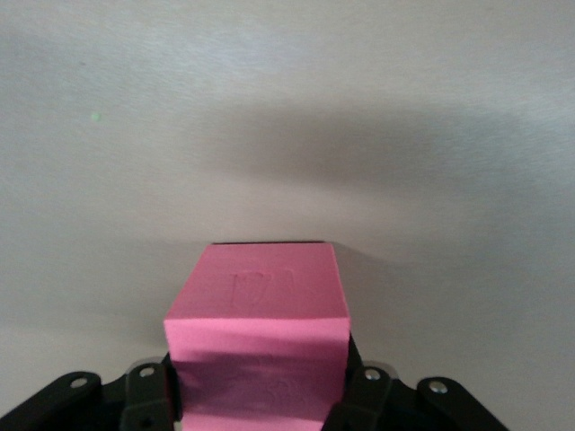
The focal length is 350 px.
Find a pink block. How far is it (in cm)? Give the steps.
Pixel: (256, 323)
Endpoints: (167, 337), (349, 337)
Span in pixels = 349 - 167 = 182 px
True span ≈ 5.9 cm
Distance = focal length × true span / span in pixels = 350 × 5.9 / 182 = 11.3 cm
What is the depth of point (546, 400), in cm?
19.2
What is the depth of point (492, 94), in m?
0.146
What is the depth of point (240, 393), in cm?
12.0
